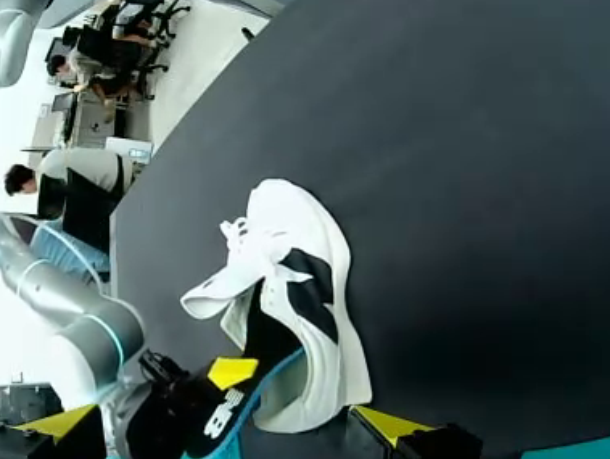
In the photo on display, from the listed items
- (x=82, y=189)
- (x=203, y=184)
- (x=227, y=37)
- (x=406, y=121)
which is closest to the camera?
(x=406, y=121)

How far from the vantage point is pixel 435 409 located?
0.27 m

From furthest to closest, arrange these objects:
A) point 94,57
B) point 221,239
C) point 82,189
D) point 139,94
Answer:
point 139,94
point 94,57
point 82,189
point 221,239

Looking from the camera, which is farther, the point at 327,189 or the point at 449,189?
the point at 327,189

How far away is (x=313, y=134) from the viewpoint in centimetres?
43.6

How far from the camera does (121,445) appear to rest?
0.23 meters

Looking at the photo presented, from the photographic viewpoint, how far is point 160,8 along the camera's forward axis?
3.10 meters

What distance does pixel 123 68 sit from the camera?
2.83 metres

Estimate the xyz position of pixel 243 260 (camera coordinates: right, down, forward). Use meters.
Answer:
(-0.060, 0.030, 0.332)

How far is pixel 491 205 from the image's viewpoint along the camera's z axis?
275 mm

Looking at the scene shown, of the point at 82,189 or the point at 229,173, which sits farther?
the point at 82,189

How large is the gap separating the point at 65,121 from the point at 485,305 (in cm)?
367.2

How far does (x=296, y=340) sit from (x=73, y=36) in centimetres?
336.5

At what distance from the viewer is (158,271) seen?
71.3cm

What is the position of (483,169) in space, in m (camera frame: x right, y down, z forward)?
(0.169, -0.060, 0.284)

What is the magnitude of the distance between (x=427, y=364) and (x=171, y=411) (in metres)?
0.25

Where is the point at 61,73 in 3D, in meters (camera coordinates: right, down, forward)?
(-2.315, -1.752, 2.576)

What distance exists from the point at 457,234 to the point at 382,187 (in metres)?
0.10

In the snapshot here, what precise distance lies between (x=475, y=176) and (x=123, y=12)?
11.974ft

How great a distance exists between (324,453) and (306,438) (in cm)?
3.3

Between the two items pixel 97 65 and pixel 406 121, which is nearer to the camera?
pixel 406 121

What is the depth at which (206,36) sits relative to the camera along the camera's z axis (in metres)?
2.46

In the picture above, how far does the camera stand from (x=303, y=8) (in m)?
0.47
